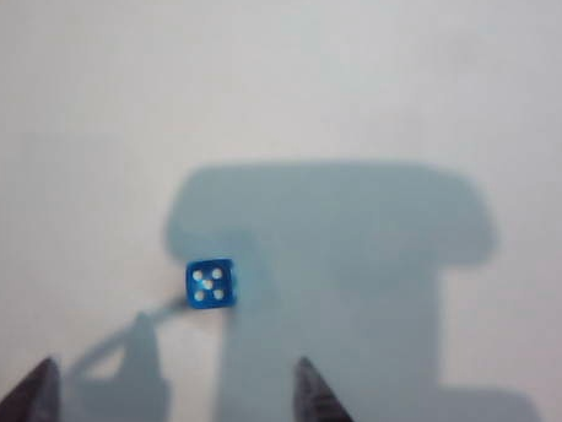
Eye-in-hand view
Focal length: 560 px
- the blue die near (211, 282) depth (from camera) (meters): 0.14
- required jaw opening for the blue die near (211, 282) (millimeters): 11
